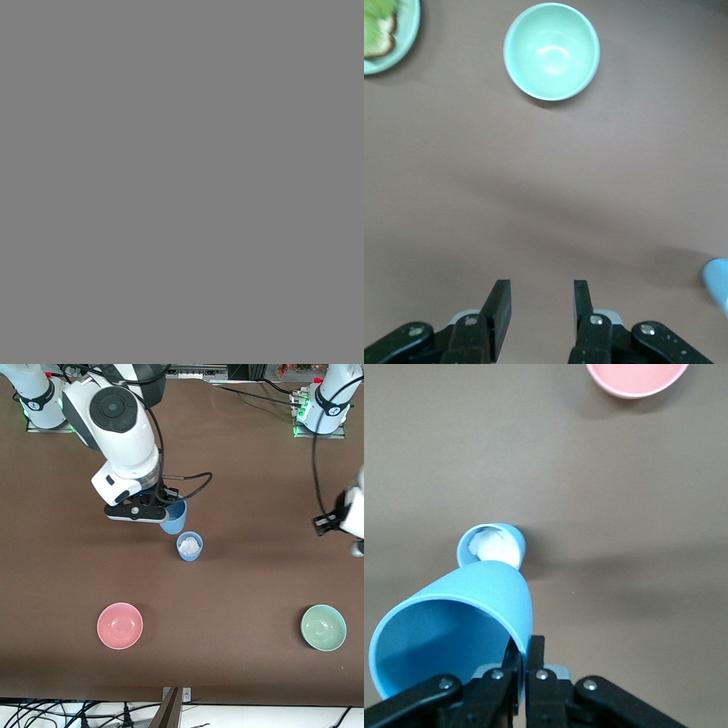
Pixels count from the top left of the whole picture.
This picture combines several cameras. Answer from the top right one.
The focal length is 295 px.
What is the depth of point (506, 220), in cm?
51.5
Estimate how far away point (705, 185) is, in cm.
50.0
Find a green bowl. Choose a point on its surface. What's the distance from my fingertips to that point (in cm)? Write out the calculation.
Where the fingertips would meet: at (541, 296), depth ≈ 16.4 cm
Green bowl: at (550, 51), depth ≈ 46.1 cm
Ahead = object depth − fingertip depth = 46.1 − 16.4 = 29.7 cm
Right of the fingertips ≈ -0.4 cm
Down from the fingertips ≈ -27.4 cm
Total distance = √(ahead² + right² + down²) = √(29.7² + (-0.4)² + (-27.4)²) = 40.4 cm
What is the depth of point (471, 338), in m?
0.103
